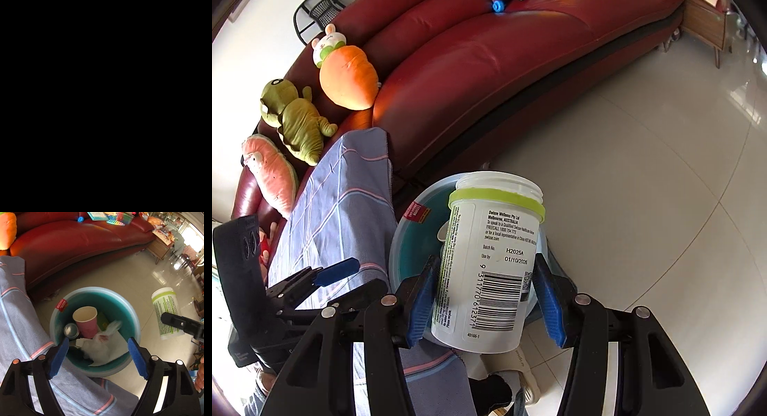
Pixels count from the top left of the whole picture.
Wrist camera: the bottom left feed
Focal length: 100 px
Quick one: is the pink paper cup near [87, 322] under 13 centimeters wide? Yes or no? Yes.
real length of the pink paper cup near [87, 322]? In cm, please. ~9.5 centimeters.
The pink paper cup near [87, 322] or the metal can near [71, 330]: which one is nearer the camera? The pink paper cup.
